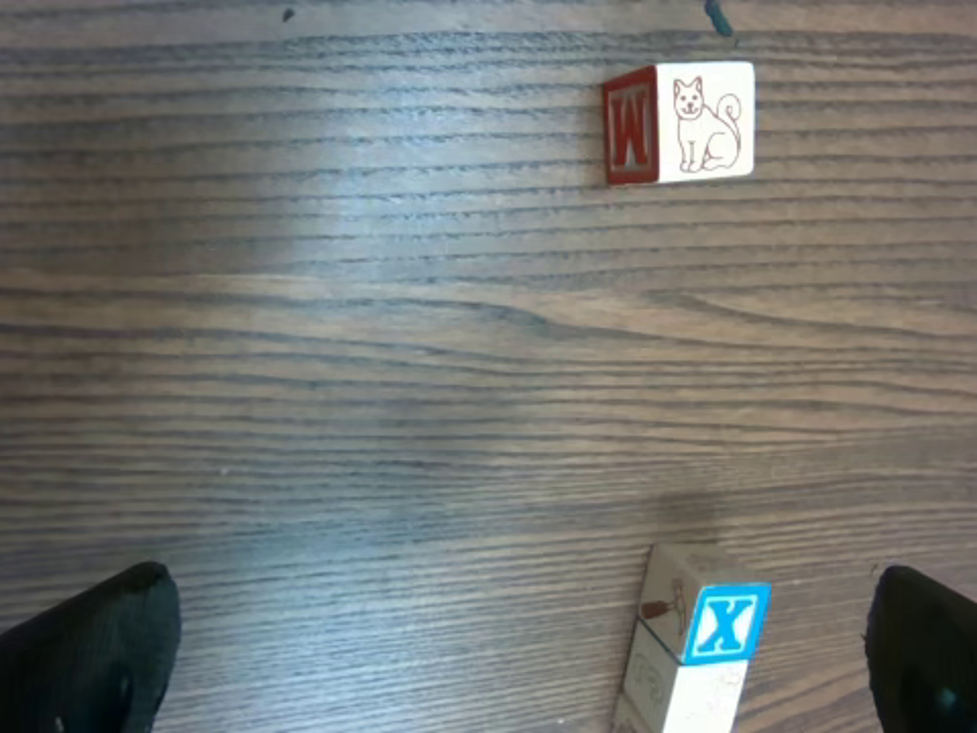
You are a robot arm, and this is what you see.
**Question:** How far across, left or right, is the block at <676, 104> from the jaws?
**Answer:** Something like 4.2 cm to the right.

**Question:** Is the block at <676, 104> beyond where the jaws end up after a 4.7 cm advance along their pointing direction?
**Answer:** Yes

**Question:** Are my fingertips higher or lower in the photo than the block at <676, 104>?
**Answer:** The fingertips are lower in the photo.

